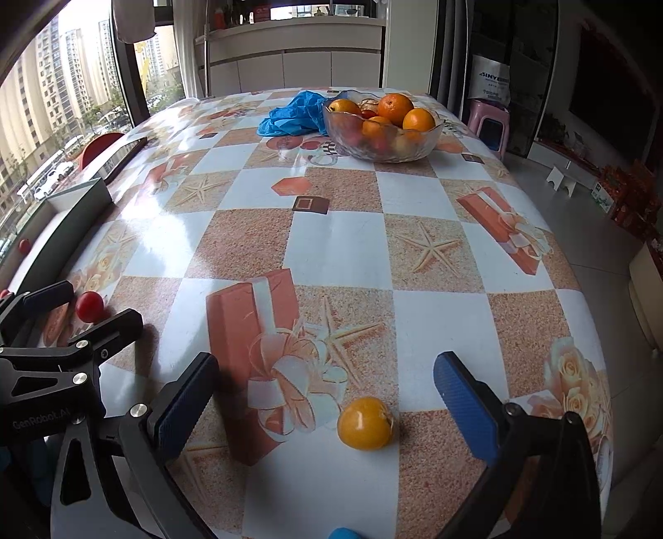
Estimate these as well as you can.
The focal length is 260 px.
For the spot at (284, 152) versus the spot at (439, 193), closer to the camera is the spot at (439, 193).
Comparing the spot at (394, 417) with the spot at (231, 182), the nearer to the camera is the spot at (394, 417).
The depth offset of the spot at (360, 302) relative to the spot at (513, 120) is -1.158 m.
